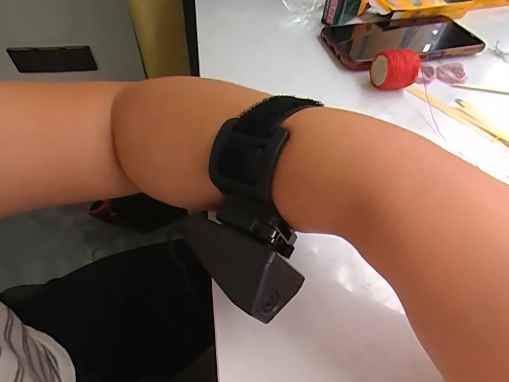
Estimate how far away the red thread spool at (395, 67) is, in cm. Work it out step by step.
Edges: (369, 70), (419, 70)
Physical size ≈ 4.7 cm
Size in pixels = 419 - 369 = 50 px
Focal length ≈ 310 px
Distance from the camera = focal length * physical size / size in pixels = 310 * 4.7 / 50 = 29.1 cm
